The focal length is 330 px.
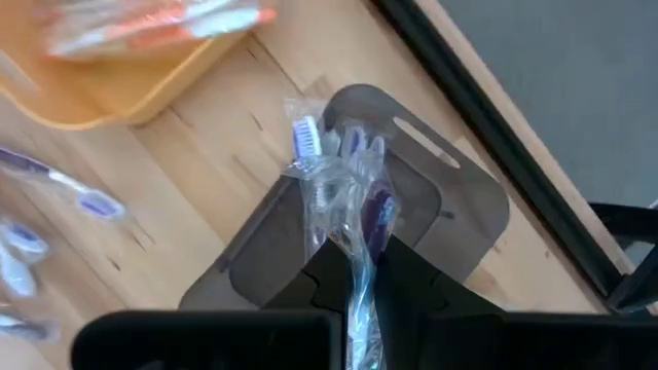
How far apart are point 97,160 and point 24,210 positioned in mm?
71

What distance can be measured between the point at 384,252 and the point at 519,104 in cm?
127.7

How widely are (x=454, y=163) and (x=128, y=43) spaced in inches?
10.51

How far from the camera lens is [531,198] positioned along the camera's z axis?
28.7 cm

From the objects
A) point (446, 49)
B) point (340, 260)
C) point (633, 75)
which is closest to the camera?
point (340, 260)

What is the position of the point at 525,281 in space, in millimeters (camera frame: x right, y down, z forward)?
(177, 86, 300)

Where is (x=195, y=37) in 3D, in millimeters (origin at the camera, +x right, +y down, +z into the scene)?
(-90, -100, 224)

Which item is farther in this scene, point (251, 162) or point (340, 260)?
point (251, 162)

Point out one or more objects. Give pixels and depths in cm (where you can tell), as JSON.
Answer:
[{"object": "wrapped purple-handled toothbrush", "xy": [350, 222]}, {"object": "dark grey tray", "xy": [451, 222], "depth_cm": 29.2}]

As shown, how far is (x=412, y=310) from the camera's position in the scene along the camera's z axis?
0.063m

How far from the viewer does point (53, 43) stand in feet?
0.755

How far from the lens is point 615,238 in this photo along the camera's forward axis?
315 mm

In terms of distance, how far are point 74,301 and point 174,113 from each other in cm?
17.8

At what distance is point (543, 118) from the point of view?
1.159 meters

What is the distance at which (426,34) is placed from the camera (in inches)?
10.70

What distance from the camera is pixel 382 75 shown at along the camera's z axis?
0.284 m

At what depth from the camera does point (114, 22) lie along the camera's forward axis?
22.1cm

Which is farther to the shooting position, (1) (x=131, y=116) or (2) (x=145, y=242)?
(2) (x=145, y=242)
